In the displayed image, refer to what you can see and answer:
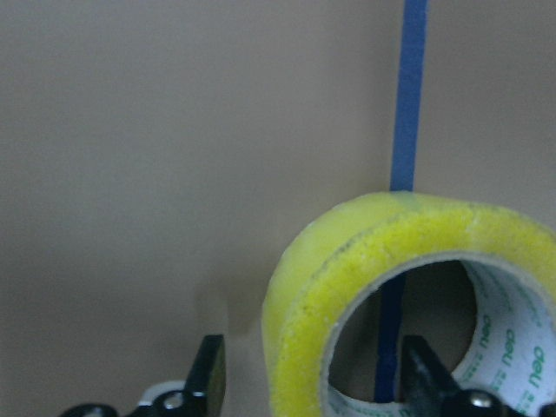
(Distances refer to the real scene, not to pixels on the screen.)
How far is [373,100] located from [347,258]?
76 mm

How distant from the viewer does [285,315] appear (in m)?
0.127

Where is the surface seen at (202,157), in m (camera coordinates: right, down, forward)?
(-0.031, -0.021, 0.161)

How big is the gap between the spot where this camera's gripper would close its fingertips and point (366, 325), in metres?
0.030

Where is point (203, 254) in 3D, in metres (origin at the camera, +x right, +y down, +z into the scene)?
(-0.031, 0.018, 0.165)

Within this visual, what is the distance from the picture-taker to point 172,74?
15.6 cm

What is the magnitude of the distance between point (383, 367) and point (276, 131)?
0.113 metres

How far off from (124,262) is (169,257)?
18 mm

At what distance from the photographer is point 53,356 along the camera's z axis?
165 mm

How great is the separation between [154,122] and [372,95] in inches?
3.46

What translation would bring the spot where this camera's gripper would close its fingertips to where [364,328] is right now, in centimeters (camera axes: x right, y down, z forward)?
(2.4, -0.6, 1.5)

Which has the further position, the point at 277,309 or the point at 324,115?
the point at 324,115

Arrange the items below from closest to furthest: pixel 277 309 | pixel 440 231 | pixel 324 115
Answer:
1. pixel 440 231
2. pixel 277 309
3. pixel 324 115

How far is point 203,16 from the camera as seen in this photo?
155mm

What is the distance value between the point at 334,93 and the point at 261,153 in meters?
0.038

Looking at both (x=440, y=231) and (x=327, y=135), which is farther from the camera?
(x=327, y=135)

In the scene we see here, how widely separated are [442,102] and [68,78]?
0.488 ft

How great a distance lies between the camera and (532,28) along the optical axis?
0.548 ft

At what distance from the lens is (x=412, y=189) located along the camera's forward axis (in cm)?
17.0

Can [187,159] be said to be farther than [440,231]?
Yes

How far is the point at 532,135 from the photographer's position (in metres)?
0.173

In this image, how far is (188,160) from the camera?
6.32 inches

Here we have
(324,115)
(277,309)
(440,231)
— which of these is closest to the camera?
(440,231)

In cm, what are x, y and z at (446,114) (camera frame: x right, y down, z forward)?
(6.9, -4.0, 16.8)

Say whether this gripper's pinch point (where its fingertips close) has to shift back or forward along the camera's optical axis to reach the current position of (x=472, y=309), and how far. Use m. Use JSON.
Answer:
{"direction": "forward", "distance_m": 0.019}

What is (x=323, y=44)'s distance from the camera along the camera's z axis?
6.30 inches

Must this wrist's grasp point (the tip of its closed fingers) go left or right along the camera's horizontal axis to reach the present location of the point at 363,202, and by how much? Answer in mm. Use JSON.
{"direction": "right", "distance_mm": 20}
